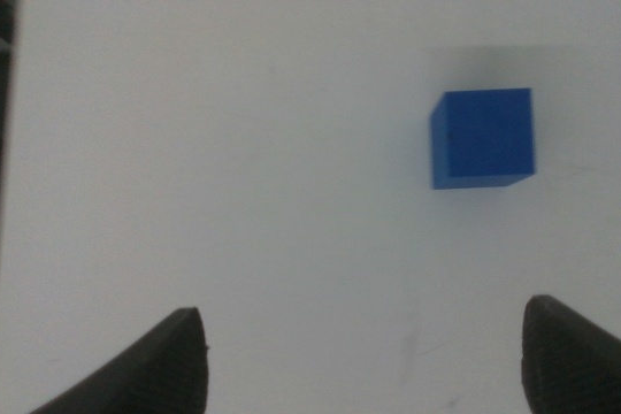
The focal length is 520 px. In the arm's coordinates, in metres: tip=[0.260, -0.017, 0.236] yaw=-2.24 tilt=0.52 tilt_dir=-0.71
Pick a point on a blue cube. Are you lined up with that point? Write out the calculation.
Blue cube: at (482, 138)
Where the gripper would land: (356, 300)
Gap right in the picture: about 0.073 m
Gap up in the picture: about 0.088 m
Picture right, in the arm's axes = (cos(yaw), sin(yaw)) = (cos(-2.24), sin(-2.24)) = (-0.620, -0.784)
Picture up, in the arm's axes = (-sin(yaw), cos(yaw)) = (0.784, -0.620)
Move = gap right * picture right + gap up * picture up = 0.073 * (-0.620, -0.784) + 0.088 * (0.784, -0.620) = (0.024, -0.112) m
New position = tip + move = (0.260, -0.017) + (0.024, -0.112) = (0.284, -0.129) m
Length of the move = sqrt(0.024^2 + (-0.112)^2) = 0.115 m
Lined up (within 0.02 m)? 0.115 >= 0.02, so no
